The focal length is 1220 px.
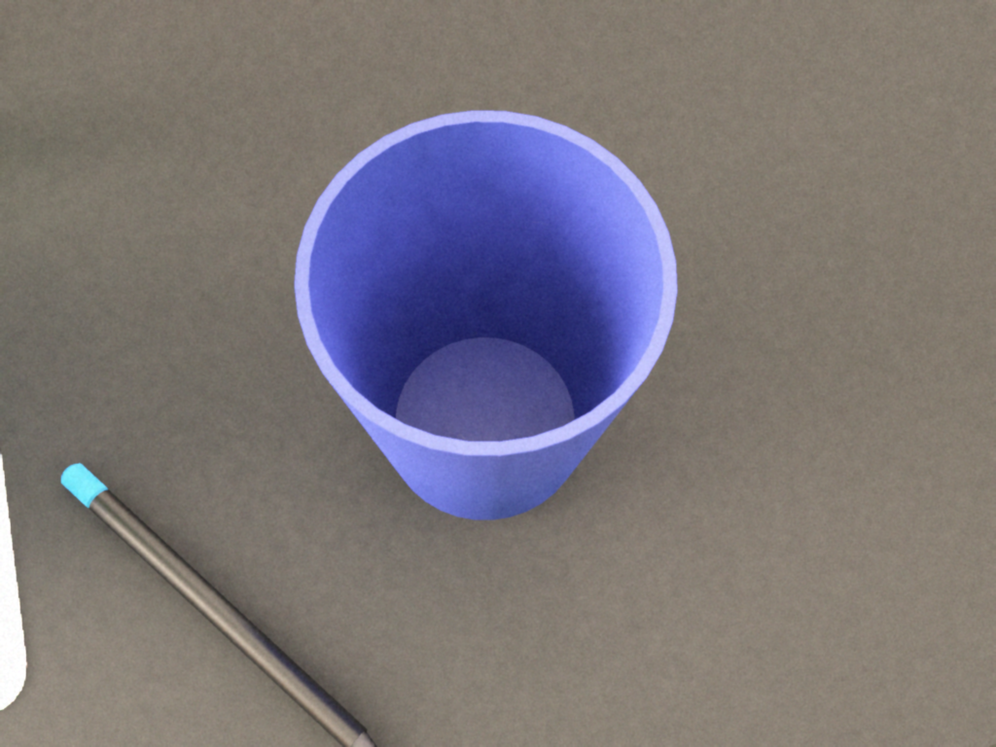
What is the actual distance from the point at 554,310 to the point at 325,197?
90 mm

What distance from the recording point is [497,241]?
326mm

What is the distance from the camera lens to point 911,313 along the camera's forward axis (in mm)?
380

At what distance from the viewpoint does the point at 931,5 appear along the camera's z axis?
0.423 m

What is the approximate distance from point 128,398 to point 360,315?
95 millimetres

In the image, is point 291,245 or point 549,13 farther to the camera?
point 549,13

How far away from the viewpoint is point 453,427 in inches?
14.17

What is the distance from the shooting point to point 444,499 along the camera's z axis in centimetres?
32.7

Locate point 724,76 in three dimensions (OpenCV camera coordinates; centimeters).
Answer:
(7.6, -10.0, 41.1)

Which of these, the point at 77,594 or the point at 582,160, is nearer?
the point at 582,160

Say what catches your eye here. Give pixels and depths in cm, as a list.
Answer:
- cup [485, 302]: 35.2 cm

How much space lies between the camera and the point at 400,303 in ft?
1.094

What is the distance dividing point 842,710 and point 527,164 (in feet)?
0.569

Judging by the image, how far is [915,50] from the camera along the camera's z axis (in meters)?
0.416

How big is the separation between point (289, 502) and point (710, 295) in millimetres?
144

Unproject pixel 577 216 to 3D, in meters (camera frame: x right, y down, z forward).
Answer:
(0.020, -0.039, 0.302)

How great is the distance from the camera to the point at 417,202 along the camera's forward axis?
0.303m
